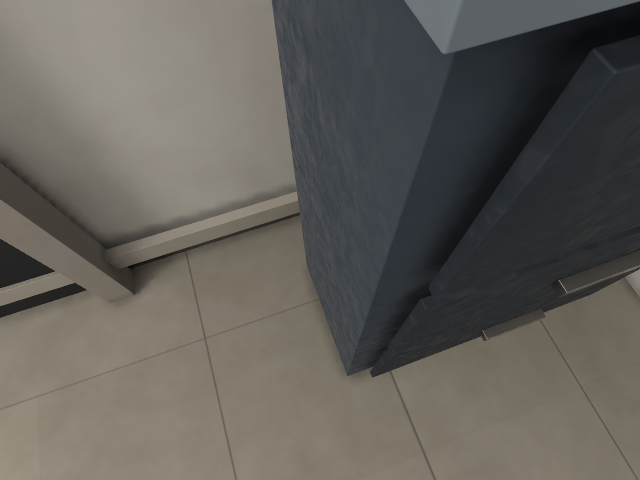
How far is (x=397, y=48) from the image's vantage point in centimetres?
26.1

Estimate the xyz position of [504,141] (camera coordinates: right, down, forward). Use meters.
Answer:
(0.142, -0.076, 0.303)

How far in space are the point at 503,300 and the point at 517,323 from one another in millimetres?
477

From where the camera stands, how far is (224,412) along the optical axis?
134.7 centimetres

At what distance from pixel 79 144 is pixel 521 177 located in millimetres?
1081

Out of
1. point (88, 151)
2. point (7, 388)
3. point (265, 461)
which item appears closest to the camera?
point (88, 151)

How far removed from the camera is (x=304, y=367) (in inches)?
55.39

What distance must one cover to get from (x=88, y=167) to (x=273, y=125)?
21.02 inches

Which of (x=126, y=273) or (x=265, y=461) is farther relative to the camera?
(x=126, y=273)

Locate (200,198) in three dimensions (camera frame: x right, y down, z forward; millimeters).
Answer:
(-421, -146, 1383)

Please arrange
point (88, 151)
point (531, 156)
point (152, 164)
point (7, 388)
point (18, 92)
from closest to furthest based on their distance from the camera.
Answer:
point (531, 156) < point (18, 92) < point (88, 151) < point (152, 164) < point (7, 388)

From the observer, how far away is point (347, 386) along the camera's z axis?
1376 millimetres

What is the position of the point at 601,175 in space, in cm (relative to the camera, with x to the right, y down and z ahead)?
(23.3, -5.3, 32.5)

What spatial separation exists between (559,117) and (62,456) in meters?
1.656

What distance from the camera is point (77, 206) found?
121.1 cm

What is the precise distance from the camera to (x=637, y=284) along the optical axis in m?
1.485

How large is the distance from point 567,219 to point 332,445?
3.775 feet

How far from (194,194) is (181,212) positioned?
10.8cm

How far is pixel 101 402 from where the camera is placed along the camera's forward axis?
4.493 feet

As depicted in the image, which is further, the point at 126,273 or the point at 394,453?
the point at 126,273

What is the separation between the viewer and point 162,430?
4.352ft

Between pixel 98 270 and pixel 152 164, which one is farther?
pixel 98 270

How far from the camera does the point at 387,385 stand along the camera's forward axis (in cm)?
137.5
